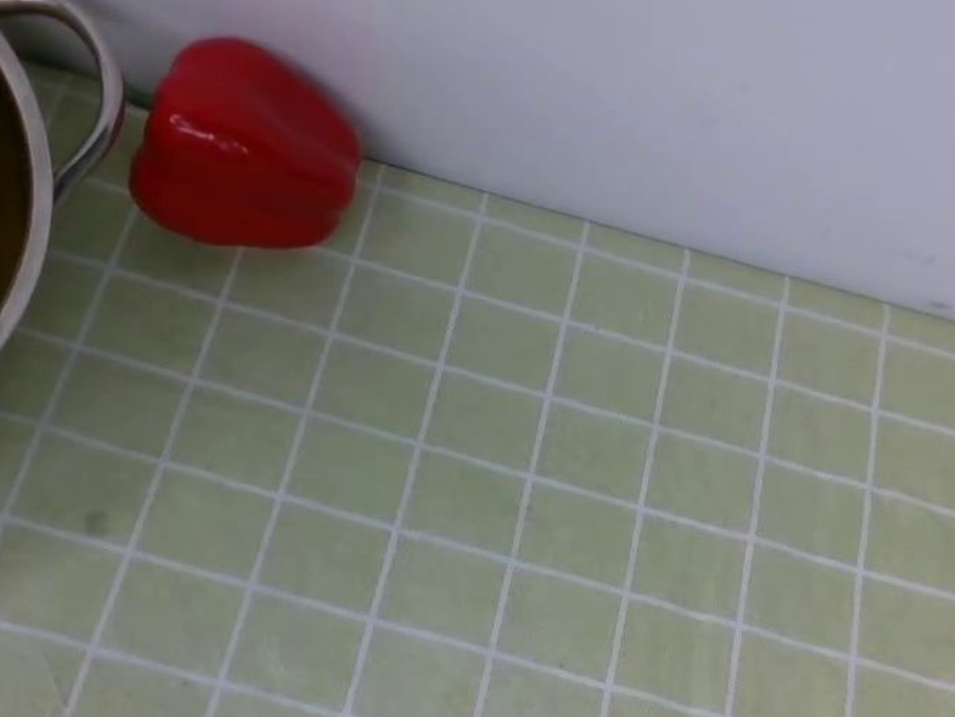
Q: Give the pixel coordinates of the pot.
A: 32,215
Q: Give the pixel coordinates of a red pepper.
A: 247,141
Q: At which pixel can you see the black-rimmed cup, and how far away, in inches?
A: This image doesn't seem to have a black-rimmed cup in it.
